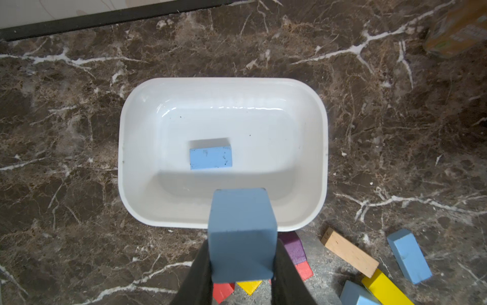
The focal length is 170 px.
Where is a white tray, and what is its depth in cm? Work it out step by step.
Pixel: (316, 110)
Endpoints: (118, 150), (327, 156)
Size in pixels = sqrt((327 - 118)**2 + (156 - 150)**2) = 209 px
True size ~ 24.4 cm
Distance = focal length * true size / size in pixels = 170 * 24.4 / 209 = 19.8 cm
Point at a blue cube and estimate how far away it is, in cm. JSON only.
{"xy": [241, 224], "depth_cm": 7.3}
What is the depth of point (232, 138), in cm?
26.0
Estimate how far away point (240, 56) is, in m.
0.266
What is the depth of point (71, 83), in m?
0.276
